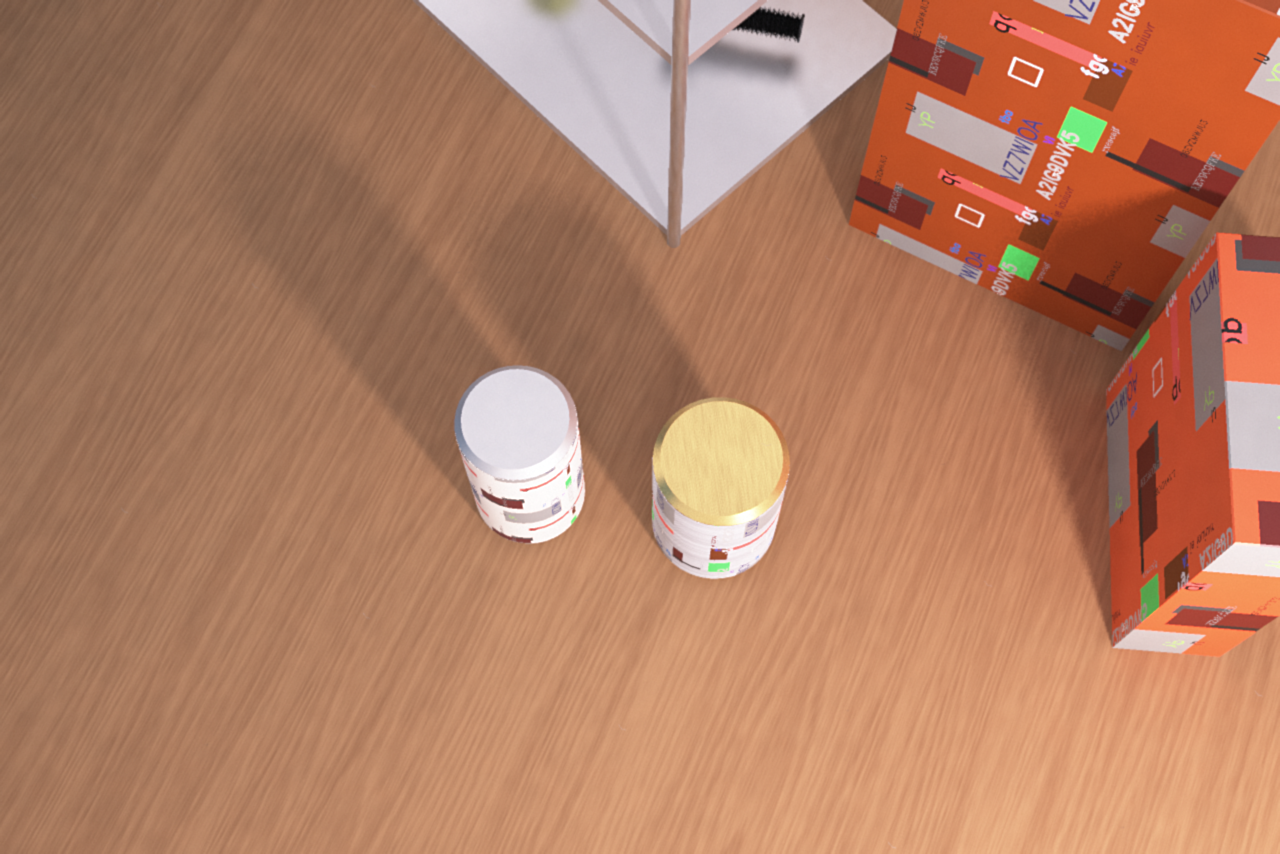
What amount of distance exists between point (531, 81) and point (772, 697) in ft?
1.443

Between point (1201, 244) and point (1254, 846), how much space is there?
0.379 meters

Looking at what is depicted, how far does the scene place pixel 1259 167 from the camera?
3.407 ft

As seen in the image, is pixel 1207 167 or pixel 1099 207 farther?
pixel 1099 207

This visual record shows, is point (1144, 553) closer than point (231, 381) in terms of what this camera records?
Yes

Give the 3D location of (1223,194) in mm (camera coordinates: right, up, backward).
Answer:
(300, 119, -810)

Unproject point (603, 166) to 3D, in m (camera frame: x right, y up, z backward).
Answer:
(-0.024, 0.170, -1.031)

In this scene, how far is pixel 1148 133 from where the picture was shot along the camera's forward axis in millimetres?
798

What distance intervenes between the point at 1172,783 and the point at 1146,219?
0.318 meters

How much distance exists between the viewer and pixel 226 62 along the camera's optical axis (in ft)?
3.514

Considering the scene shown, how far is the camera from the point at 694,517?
839 millimetres

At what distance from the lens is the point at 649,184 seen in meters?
1.026

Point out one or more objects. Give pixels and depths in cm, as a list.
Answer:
- box (1200,459): 78.8 cm

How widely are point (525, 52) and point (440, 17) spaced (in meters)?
0.065

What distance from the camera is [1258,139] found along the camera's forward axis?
761 mm

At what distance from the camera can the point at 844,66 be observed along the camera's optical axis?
105.9 cm

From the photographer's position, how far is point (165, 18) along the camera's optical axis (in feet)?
3.558

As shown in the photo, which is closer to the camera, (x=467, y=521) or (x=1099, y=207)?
(x=1099, y=207)
